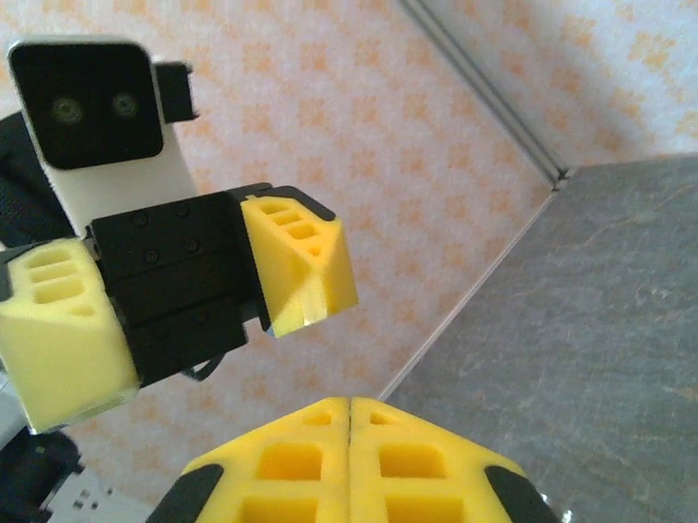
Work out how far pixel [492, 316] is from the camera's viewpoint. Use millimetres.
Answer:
about 663 millimetres
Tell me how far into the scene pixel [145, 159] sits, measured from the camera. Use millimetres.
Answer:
about 170 millimetres
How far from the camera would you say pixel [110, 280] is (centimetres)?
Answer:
about 16.0 centimetres
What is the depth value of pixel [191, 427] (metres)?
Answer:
about 0.757 metres
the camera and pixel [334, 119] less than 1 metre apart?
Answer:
yes
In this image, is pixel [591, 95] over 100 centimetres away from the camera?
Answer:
no
